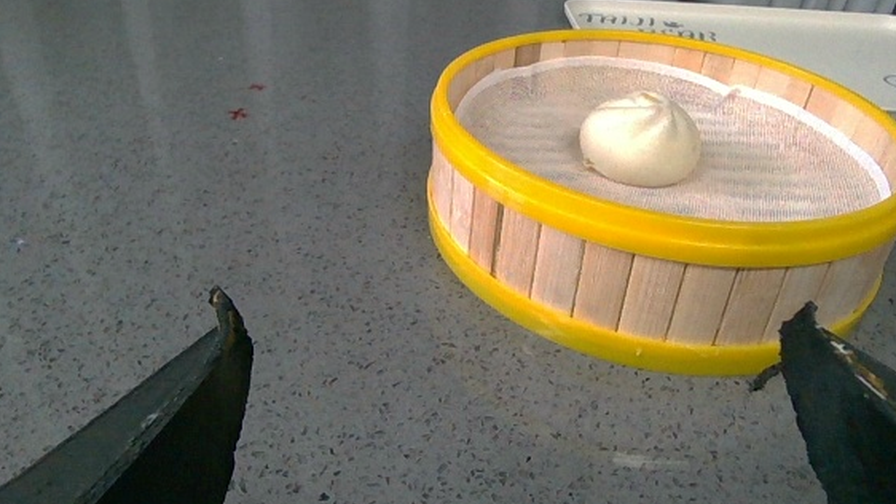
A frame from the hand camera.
end effector tip to the basket located at column 664, row 278 distance:
13 centimeters
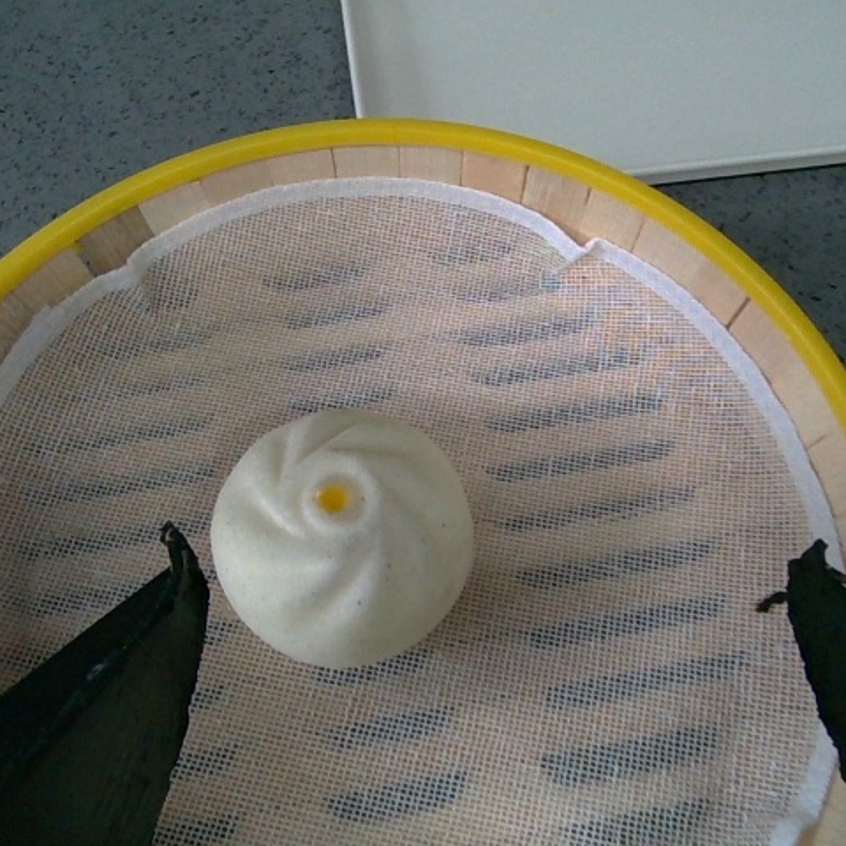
end effector tip to the basket located at column 568, row 168 distance:
12 centimeters
